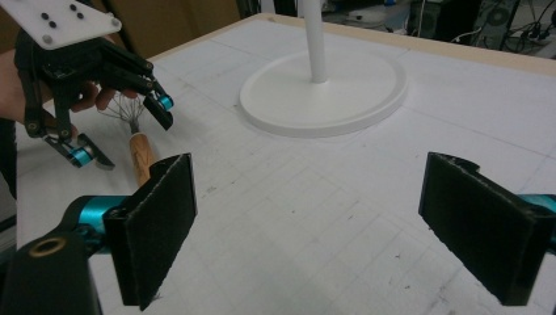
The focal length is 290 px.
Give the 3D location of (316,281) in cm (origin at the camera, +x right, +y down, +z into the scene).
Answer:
(2.5, 8.0, 18.2)

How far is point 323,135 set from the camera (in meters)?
0.290

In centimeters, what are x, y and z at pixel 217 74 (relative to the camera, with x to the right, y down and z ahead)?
(-9.8, -13.4, 46.2)

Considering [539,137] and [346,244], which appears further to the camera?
[539,137]

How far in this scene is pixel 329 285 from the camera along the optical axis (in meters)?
0.179

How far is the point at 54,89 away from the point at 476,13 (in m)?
1.742

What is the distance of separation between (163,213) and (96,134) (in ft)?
1.235

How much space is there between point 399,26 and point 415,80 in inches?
73.98

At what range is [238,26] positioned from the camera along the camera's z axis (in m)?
0.634

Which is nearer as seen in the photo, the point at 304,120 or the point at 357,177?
the point at 357,177

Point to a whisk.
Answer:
(134, 131)

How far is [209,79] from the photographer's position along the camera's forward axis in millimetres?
450

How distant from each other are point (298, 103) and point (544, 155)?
22.4 centimetres

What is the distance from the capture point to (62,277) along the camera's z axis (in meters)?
0.049

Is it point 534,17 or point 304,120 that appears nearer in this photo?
point 304,120

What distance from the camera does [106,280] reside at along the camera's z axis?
0.211 m

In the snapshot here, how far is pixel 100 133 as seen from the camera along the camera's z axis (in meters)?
0.386

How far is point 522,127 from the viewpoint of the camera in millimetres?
250
